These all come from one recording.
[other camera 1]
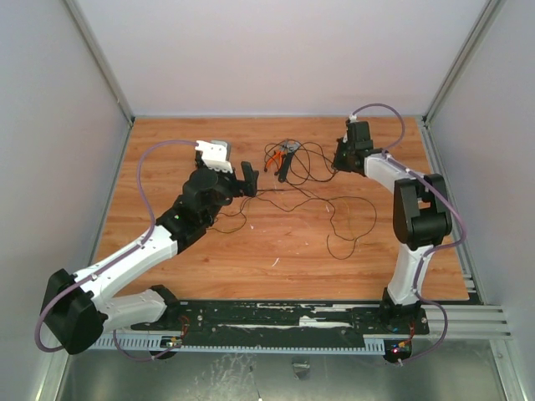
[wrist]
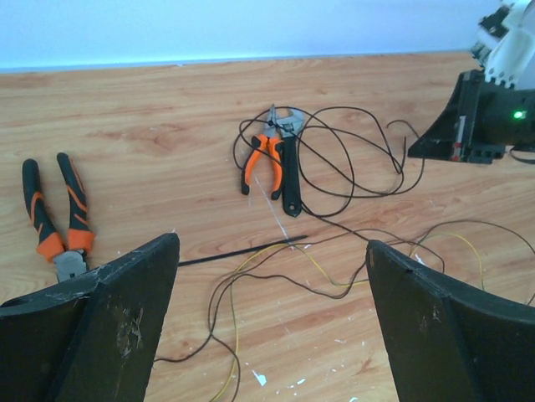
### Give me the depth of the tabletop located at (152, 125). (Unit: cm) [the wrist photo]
About 46.3 cm

